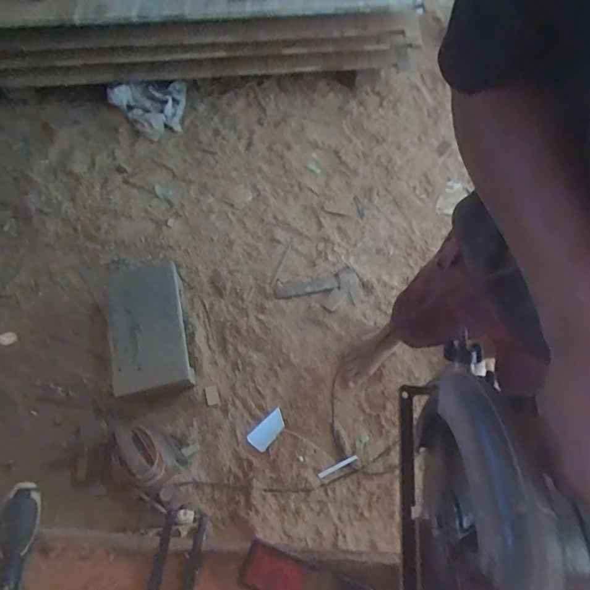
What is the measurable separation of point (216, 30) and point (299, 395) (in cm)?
121.6

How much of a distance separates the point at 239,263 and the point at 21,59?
0.856 m

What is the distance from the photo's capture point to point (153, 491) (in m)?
1.035

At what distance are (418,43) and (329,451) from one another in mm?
1511

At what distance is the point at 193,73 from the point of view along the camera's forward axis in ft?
4.813

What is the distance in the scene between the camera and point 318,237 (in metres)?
1.362

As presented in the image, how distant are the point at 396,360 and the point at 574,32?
3.390 ft

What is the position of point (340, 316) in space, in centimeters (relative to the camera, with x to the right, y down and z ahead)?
(13.6, 6.6, 126.6)

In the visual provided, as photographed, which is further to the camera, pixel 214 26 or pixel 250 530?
pixel 214 26

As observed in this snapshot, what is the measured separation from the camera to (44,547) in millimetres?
416

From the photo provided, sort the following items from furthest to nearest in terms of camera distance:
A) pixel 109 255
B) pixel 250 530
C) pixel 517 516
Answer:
pixel 109 255, pixel 250 530, pixel 517 516

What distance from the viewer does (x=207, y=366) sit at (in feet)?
3.882

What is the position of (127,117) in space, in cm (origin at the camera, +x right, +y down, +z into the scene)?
(-58.3, -61.7, 147.0)

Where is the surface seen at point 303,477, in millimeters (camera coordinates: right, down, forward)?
(24, 480, 1107)

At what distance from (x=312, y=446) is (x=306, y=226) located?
2.225 feet

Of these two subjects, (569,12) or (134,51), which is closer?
(569,12)

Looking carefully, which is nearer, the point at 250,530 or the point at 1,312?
the point at 250,530

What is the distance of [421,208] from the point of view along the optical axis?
143.3 centimetres

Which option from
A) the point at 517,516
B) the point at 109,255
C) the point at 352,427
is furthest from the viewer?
the point at 109,255

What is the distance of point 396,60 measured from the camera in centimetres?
160.8

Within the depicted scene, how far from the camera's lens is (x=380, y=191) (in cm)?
147.3

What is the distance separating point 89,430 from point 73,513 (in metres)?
0.209

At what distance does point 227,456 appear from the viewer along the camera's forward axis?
1112mm
